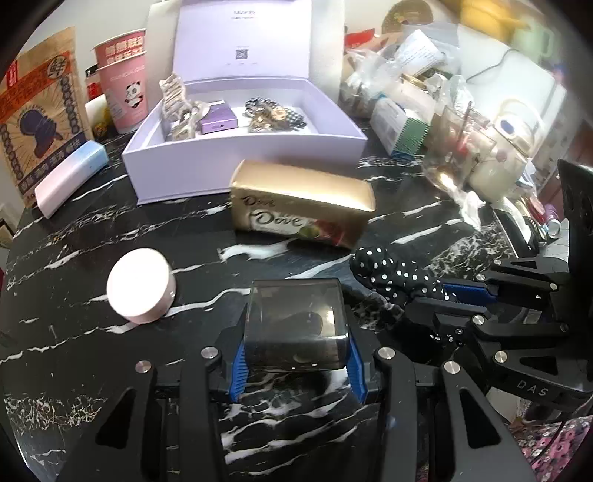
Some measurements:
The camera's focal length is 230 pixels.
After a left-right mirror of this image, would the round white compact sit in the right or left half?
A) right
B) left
A
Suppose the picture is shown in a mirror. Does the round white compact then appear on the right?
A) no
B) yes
B
